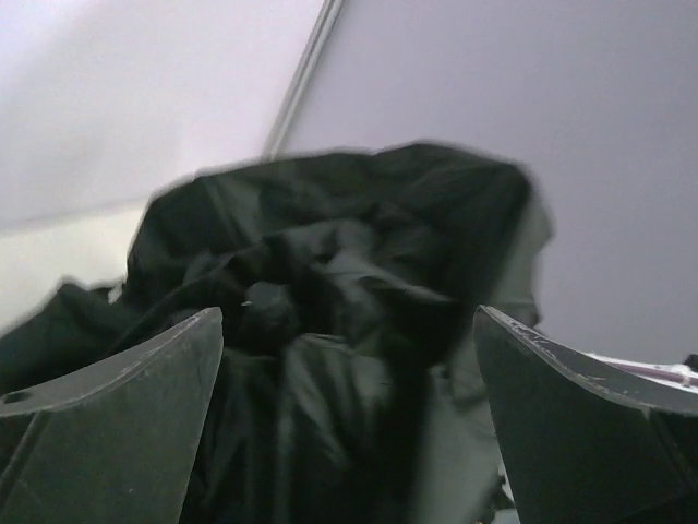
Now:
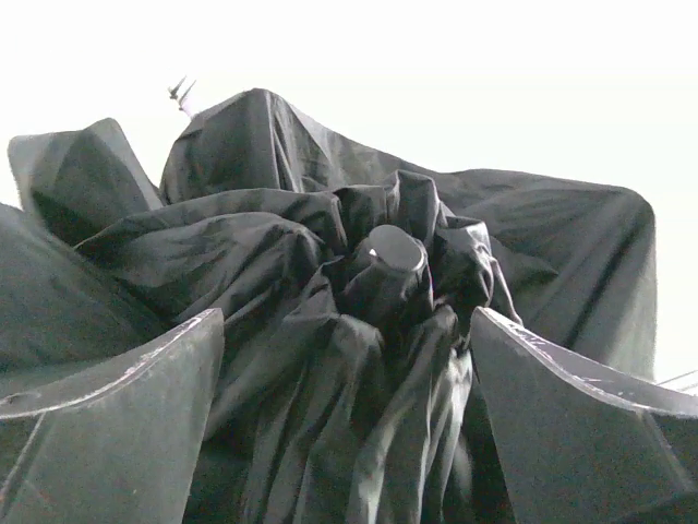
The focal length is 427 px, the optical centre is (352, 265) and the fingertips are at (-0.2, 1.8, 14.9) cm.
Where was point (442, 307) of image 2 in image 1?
[302, 329]
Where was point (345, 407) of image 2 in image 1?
[243, 412]
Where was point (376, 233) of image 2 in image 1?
[252, 288]
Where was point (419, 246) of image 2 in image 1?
[282, 290]
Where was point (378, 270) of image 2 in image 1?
[255, 313]
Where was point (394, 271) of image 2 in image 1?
[265, 312]
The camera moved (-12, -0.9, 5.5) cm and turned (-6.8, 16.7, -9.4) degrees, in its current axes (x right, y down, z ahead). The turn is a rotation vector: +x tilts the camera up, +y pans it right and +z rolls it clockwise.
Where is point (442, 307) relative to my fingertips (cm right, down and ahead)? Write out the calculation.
Same point in image 1: (302, 329)
Lens distortion: small
With the camera's turn undone = (302, 329) rotated by (6.8, -16.7, 9.4) degrees = (162, 260)
Parallax in x = 162 - 442 = -280 px
Pixels from centre = 162 - 352 = -190 px
Depth = (focal length * move right - pixels from centre * move ahead) / parallax = (427 * (-12) - (-190) * 5.5) / (-280) = (-5124 - (-1045)) / (-280) = -4079 / (-280) = 14.6 cm
Right of the camera = (x - centre x) * depth / focal length = (442 - 352) * 14.6 / 427 = 3.1 cm
Down from the camera = (y - centre y) * depth / focal length = (307 - 265) * 14.6 / 427 = 1.4 cm
Offset = (right, down, depth) - fingertips = (3.1, 1.4, 14.6) - (-0.2, 1.8, 14.9) = (3.3, -0.4, -0.3) cm
Between the fingers? maybe
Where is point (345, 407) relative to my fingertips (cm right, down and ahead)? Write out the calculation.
Same point in image 1: (243, 412)
Lens distortion: small
With the camera's turn undone = (243, 412) rotated by (6.8, -16.7, 9.4) degrees = (80, 341)
Parallax in x = 80 - 345 = -265 px
Pixels from centre = 80 - 352 = -272 px
Depth = (focal length * move right - pixels from centre * move ahead) / parallax = (427 * (-12) - (-272) * 5.5) / (-265) = (-5124 - (-1496)) / (-265) = -3628 / (-265) = 13.7 cm
Right of the camera = (x - centre x) * depth / focal length = (345 - 352) * 13.7 / 427 = -0.2 cm
Down from the camera = (y - centre y) * depth / focal length = (407 - 265) * 13.7 / 427 = 4.6 cm
Offset = (right, down, depth) - fingertips = (-0.2, 4.6, 13.7) - (-0.2, 1.8, 14.9) = (0.0, 2.8, -1.2) cm
Between the fingers? maybe
